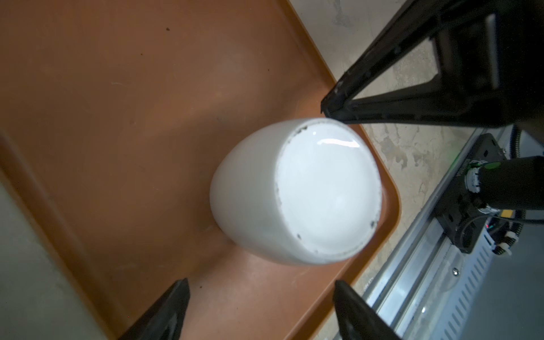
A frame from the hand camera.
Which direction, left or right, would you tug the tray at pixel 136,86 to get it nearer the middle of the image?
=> right
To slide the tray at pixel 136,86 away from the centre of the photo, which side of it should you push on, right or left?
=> right
